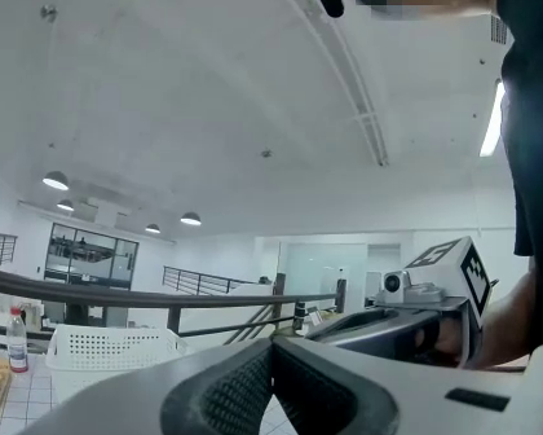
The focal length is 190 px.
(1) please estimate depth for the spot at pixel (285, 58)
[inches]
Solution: 78.3 inches
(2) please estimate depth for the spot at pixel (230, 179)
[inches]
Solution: 194.0 inches
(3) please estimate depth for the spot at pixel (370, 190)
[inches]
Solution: 137.0 inches
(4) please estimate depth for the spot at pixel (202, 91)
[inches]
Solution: 98.9 inches
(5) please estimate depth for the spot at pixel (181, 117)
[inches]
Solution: 118.2 inches
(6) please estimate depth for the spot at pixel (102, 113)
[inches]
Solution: 104.9 inches
